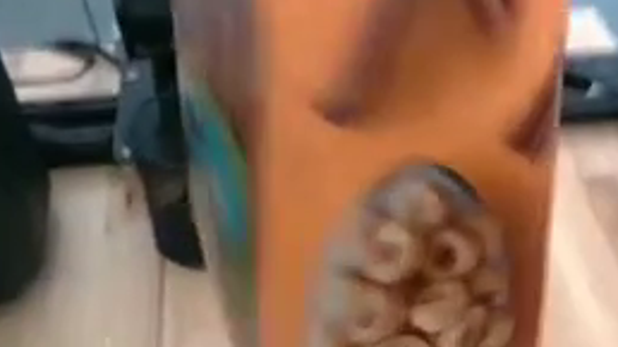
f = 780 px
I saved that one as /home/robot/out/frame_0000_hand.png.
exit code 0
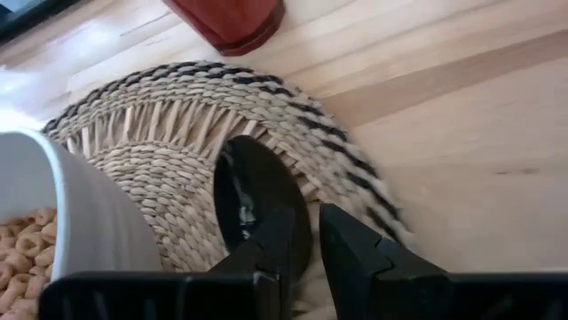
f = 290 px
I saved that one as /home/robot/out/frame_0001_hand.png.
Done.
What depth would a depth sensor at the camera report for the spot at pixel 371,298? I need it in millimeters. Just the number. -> 62
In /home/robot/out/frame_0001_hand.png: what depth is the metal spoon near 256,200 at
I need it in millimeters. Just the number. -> 115
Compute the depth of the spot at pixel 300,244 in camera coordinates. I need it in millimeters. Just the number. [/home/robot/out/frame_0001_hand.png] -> 117
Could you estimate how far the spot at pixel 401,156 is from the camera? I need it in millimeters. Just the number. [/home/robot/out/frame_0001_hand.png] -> 127
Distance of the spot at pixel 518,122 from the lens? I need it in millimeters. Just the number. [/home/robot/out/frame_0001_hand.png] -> 112
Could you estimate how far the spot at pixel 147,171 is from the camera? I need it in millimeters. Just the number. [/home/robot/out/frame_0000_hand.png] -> 600
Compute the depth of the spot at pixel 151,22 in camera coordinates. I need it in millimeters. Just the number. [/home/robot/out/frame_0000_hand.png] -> 558
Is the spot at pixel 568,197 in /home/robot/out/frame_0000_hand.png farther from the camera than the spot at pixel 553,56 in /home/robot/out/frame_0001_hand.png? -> Yes.
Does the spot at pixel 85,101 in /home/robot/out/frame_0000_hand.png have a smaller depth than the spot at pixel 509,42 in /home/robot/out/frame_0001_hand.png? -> No.
